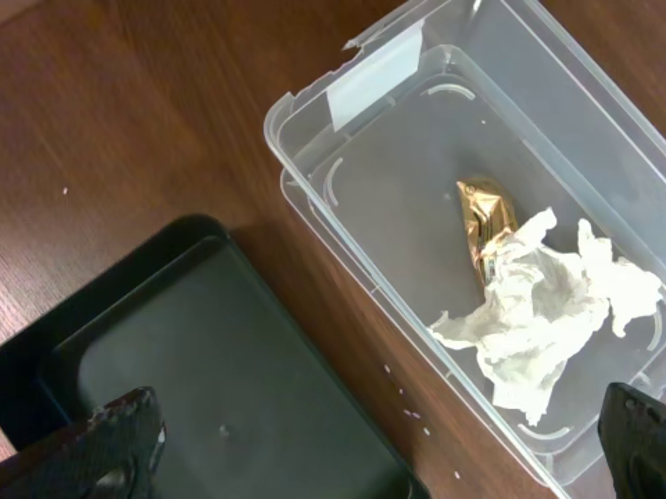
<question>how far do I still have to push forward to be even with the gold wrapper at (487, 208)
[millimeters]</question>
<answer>242 mm</answer>
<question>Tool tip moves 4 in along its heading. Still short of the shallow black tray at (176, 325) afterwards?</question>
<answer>yes</answer>
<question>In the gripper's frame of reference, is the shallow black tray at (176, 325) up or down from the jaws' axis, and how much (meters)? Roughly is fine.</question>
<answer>down: 0.13 m</answer>
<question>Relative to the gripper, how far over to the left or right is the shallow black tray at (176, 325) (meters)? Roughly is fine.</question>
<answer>left: 0.16 m</answer>
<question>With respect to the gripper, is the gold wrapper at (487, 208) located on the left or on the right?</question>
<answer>right</answer>
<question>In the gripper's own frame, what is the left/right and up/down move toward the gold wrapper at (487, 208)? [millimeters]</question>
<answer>right: 75 mm; down: 46 mm</answer>
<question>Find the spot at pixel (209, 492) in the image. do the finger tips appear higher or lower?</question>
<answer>higher</answer>
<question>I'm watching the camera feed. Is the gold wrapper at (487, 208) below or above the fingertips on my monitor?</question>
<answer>above</answer>
